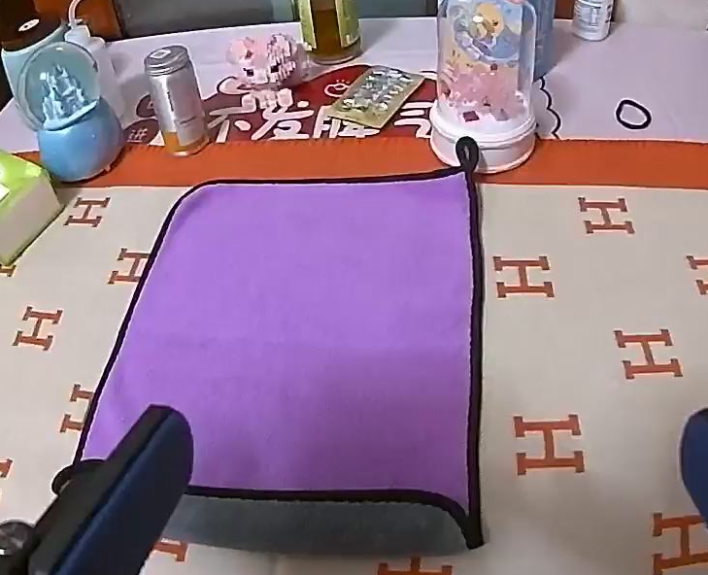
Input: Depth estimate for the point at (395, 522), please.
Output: 34.7 centimetres
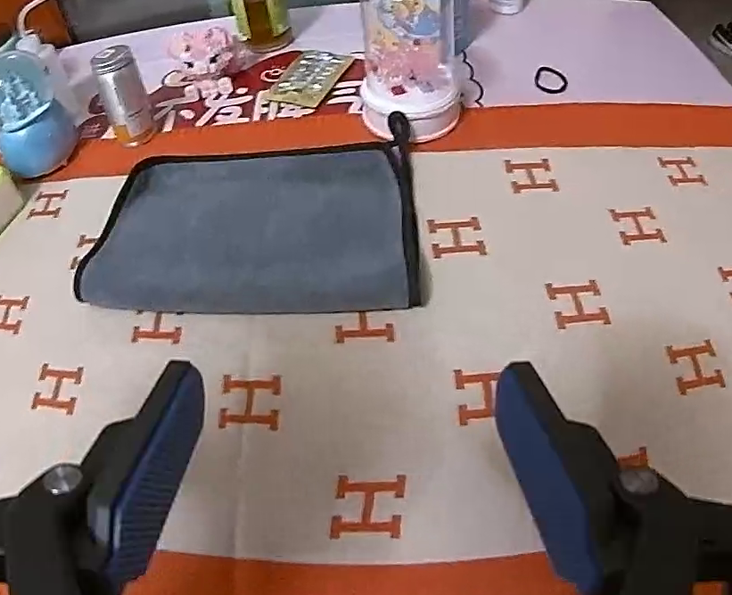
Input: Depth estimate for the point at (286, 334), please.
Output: 42.7 centimetres
